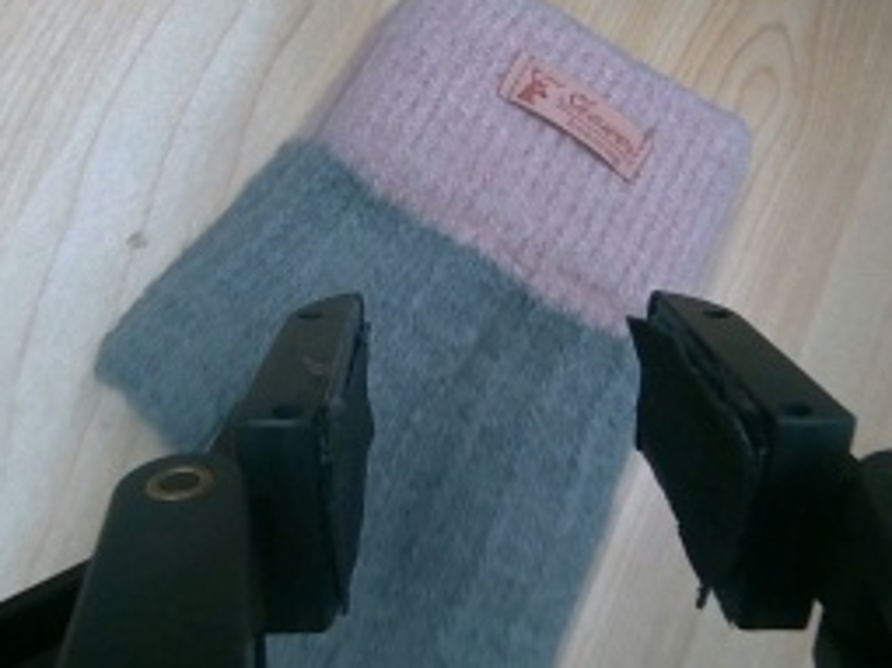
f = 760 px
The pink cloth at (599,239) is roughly 50 millimetres across.
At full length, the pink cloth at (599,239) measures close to 81 millimetres.
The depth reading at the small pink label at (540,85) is 148 millimetres.
